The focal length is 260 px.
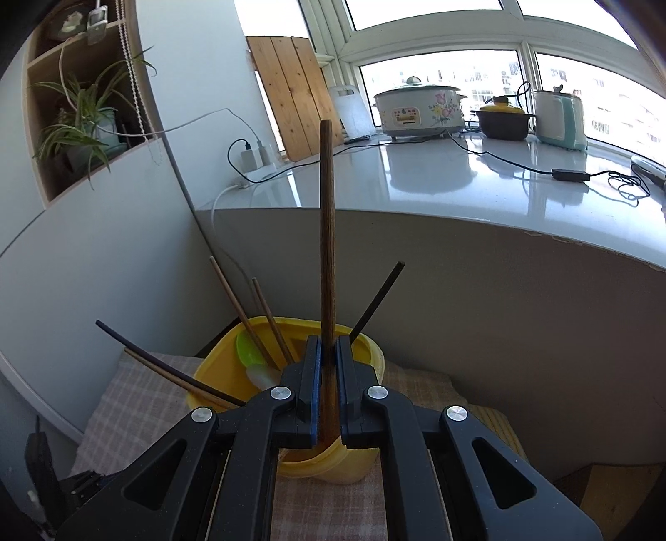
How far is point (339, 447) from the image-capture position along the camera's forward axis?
116 mm

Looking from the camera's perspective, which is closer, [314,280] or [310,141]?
[314,280]

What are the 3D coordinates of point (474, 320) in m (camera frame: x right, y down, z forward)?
(0.152, 0.045, 0.232)

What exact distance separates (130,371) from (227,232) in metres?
0.365

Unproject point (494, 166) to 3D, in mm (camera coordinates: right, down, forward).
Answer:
(245, -163, 294)

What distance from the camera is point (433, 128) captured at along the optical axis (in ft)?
1.783

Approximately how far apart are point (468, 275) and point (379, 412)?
18.6cm

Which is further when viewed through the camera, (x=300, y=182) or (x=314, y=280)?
(x=300, y=182)

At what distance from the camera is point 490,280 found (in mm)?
198

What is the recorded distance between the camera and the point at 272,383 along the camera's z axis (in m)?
0.201

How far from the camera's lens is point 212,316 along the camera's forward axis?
2.068 feet

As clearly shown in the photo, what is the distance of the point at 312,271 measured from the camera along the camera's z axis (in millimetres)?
361

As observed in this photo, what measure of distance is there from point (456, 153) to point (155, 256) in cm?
66.1

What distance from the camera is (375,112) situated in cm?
89.4

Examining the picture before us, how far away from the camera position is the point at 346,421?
0.226ft

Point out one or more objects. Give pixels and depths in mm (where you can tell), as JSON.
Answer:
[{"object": "kettle", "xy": [558, 121]}, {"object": "green spoon", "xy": [247, 347], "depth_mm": 225}, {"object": "dark wooden utensil handle", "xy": [327, 249], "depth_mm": 109}, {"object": "dark pot", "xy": [504, 121], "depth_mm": 452}, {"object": "rice cooker", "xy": [421, 110], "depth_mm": 522}, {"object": "grey counter wall", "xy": [458, 291], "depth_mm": 228}]

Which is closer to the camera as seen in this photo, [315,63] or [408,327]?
[408,327]

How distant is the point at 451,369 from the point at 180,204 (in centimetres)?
61.4
